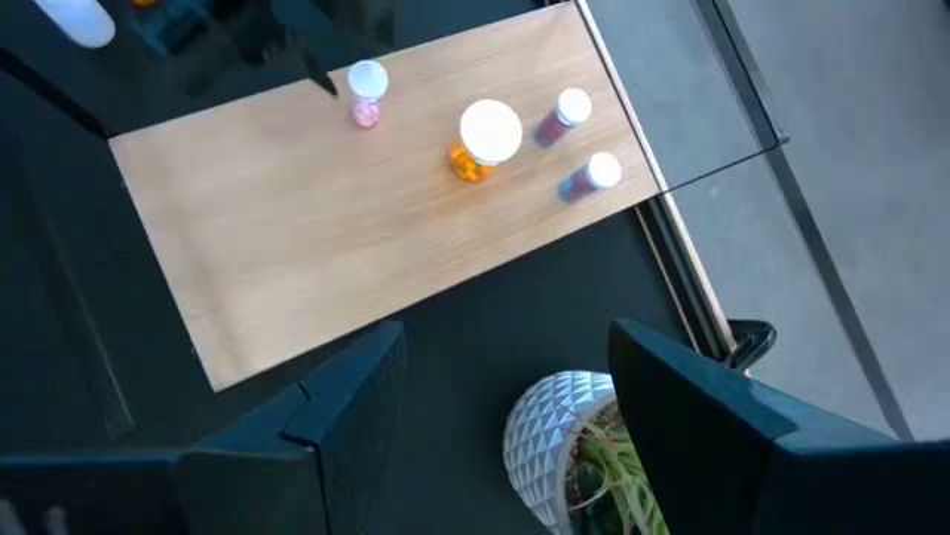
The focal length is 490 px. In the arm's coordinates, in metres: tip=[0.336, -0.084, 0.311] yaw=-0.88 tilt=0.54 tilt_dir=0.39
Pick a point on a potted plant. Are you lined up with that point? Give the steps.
Potted plant: pixel (572, 445)
Going straight down, the gripper lands at: (423, 347)
Error right in the image ≈ 0.093 m
Error up in the image ≈ -0.064 m
Image right, in the arm's axes = (cos(yaw), sin(yaw)) = (cos(-0.88), sin(-0.88)) = (0.637, -0.771)
Image up, in the arm's axes = (-sin(yaw), cos(yaw)) = (0.771, 0.637)
Move = error right · image right + error up · image up = 0.093 · (0.637, -0.771) + (-0.064) · (0.771, 0.637) = (0.010, -0.112) m
Goal = tip + move = (0.336, -0.084) + (0.010, -0.112) = (0.346, -0.196) m
Distance to move = √(0.010² + (-0.112)²) = 0.112 m
Lined up (within 0.02 m)? 0.112 ≥ 0.02, so no
